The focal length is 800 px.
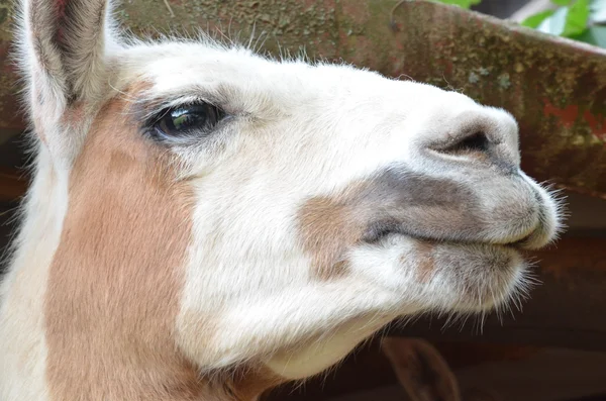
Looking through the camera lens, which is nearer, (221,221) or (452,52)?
(221,221)

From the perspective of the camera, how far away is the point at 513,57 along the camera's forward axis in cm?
213

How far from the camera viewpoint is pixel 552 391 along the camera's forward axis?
3.07 meters

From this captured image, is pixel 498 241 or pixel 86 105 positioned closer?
pixel 498 241

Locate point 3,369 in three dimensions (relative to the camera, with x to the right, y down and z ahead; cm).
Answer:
(-75, 42, 201)

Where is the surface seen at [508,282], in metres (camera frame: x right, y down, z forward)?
(0.41, 0.16, 1.61)

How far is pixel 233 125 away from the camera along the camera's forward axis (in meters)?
1.81

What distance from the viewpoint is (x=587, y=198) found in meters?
2.63

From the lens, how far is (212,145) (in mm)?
1788

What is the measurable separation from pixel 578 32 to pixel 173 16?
4.46 feet

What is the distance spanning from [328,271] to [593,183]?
107 cm

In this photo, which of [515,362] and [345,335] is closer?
[345,335]

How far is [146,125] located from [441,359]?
136cm

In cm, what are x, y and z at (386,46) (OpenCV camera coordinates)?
(23, -42, 218)

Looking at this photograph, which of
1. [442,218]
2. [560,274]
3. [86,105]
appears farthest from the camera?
[560,274]

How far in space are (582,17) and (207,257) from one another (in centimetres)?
160

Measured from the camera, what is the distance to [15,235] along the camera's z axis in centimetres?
265

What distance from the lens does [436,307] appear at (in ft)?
5.24

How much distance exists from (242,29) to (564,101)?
0.89 meters

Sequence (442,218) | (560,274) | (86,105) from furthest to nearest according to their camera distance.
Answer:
(560,274)
(86,105)
(442,218)

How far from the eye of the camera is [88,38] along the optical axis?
6.16 ft

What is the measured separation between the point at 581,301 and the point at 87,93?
180 centimetres

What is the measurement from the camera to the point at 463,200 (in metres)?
1.54
